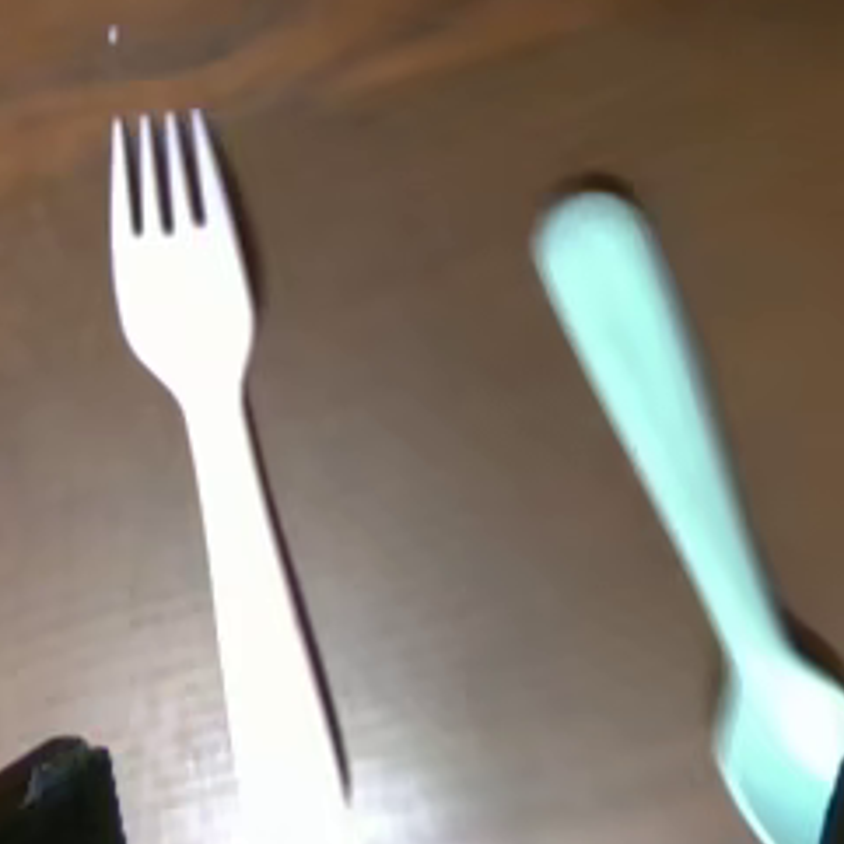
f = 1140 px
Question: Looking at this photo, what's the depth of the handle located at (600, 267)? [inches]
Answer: 8.8 inches

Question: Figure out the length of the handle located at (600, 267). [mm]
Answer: 103 millimeters

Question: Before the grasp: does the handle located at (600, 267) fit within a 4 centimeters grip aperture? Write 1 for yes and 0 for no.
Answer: 1

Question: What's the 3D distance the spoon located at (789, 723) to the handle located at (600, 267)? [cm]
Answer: 10.6 centimeters

